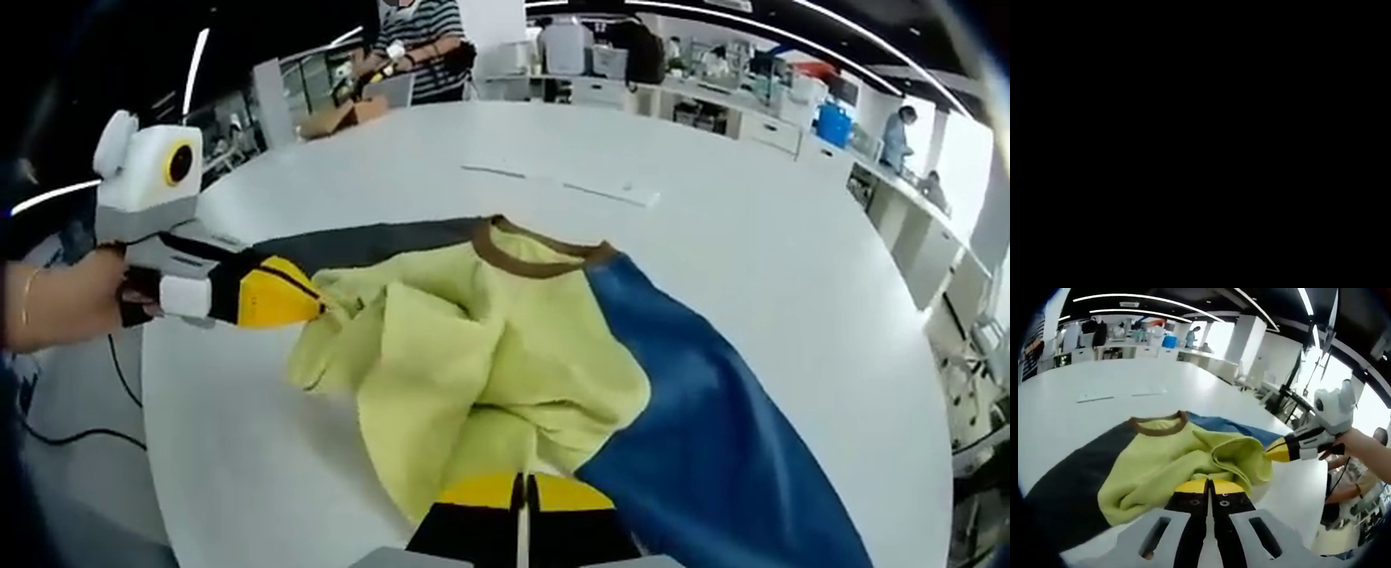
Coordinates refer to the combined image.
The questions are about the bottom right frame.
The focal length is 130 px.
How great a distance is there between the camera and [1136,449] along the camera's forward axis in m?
0.198

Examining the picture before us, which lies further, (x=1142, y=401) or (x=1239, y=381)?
(x=1239, y=381)

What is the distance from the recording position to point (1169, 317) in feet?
13.933

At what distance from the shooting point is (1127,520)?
10.7 centimetres

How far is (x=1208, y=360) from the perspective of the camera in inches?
103.69

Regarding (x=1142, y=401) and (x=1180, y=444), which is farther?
(x=1142, y=401)

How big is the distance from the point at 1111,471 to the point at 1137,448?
0.064 meters

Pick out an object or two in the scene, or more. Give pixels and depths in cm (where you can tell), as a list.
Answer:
- yellow-green garment (1172,464)
- brown collar (1158,425): 26.1 cm

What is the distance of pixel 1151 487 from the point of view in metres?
0.137

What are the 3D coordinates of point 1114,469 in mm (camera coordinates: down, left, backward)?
(63, 136, -153)

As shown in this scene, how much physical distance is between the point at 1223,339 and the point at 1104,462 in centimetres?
542.6

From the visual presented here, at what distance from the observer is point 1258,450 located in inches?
7.81

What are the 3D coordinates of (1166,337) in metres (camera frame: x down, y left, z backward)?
(-1.637, 0.703, -1.857)

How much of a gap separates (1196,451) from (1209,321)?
251.91 inches

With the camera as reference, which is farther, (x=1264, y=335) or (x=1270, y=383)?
(x=1264, y=335)

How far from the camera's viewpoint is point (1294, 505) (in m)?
0.181

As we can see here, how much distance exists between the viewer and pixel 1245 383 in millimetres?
3025
